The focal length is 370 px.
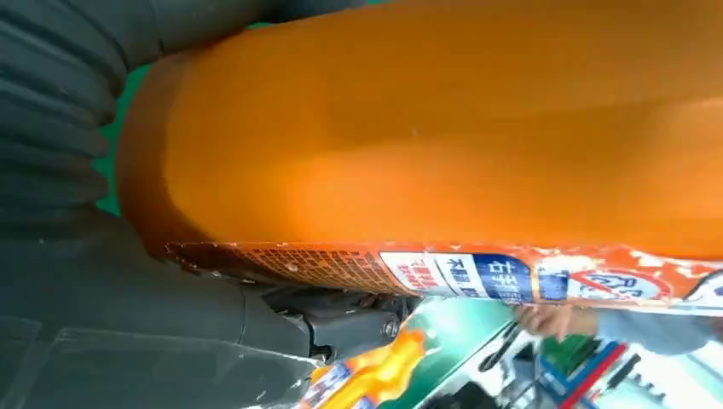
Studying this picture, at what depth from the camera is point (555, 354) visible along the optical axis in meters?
2.546

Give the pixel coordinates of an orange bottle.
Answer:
[461, 137]
